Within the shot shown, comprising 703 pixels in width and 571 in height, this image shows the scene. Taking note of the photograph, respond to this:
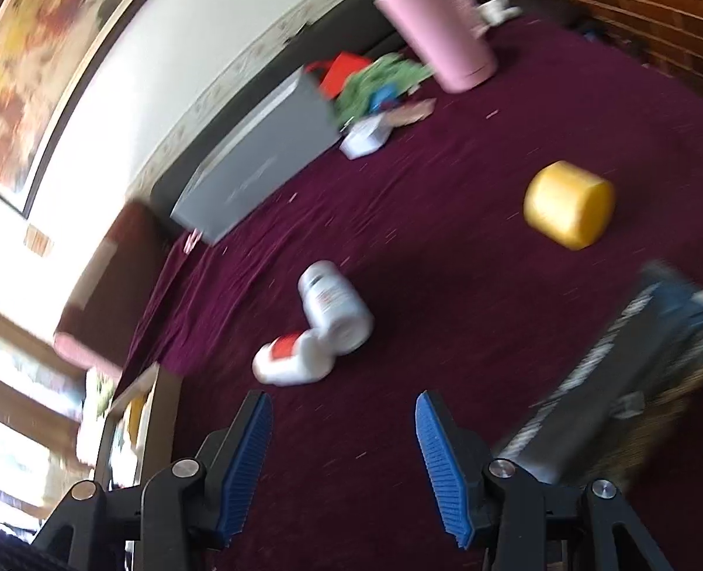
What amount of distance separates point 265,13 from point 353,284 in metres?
1.58

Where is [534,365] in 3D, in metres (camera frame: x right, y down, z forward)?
(0.091, 0.038, 0.158)

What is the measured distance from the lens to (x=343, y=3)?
116.0 centimetres

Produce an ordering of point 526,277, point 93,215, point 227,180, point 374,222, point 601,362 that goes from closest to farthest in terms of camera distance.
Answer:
point 601,362
point 526,277
point 374,222
point 227,180
point 93,215

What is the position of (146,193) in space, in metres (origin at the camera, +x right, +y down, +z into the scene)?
(-1.161, -0.543, 1.775)

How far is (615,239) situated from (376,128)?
28.5cm

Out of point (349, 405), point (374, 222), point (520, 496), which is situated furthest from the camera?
point (374, 222)

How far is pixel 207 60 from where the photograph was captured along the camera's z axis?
1.35 meters

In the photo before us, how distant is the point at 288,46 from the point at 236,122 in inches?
15.94

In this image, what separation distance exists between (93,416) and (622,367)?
269.5cm

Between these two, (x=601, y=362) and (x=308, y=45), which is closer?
(x=601, y=362)

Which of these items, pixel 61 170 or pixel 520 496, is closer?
pixel 520 496

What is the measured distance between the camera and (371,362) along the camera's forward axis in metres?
0.23

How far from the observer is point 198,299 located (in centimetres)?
49.7

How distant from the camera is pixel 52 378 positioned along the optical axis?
91.54 inches

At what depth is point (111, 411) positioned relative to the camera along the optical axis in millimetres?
445

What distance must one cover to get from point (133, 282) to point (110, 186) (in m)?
0.70

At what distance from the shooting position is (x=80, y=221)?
1805 mm

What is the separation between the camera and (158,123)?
59.57 inches

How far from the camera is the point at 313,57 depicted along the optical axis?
48.25 inches

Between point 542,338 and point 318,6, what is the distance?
5.455 ft

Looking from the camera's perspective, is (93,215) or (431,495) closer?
(431,495)

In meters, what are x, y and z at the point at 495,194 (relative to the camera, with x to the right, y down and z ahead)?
(0.102, -0.066, 0.238)
